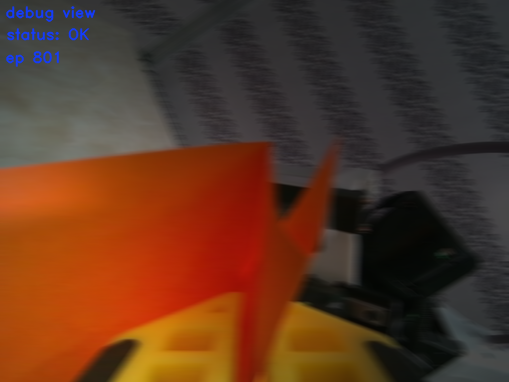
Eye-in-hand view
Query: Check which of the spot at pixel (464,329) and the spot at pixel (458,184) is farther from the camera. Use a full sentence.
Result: Between the spot at pixel (464,329) and the spot at pixel (458,184), the greater distance from the camera belongs to the spot at pixel (458,184).
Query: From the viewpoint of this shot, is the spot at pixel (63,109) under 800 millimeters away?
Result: yes
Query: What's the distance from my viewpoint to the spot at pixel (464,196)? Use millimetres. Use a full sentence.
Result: The spot at pixel (464,196) is at a depth of 618 millimeters.
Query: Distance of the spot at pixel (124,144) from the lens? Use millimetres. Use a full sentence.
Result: Relative to the camera, the spot at pixel (124,144) sits at a depth of 511 millimeters.
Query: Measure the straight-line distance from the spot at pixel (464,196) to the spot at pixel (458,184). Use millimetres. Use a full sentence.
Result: A string stretched from the spot at pixel (464,196) to the spot at pixel (458,184) would measure 28 millimeters.
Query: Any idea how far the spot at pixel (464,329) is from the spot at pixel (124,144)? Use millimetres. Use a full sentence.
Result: The distance separating the spot at pixel (464,329) and the spot at pixel (124,144) is roughly 502 millimeters.
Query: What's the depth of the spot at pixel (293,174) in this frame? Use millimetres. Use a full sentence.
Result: Along the camera's viewing axis, the spot at pixel (293,174) is 151 millimeters out.
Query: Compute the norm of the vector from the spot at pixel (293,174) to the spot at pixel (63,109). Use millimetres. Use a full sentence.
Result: Between the spot at pixel (293,174) and the spot at pixel (63,109), the distance is 396 millimeters.
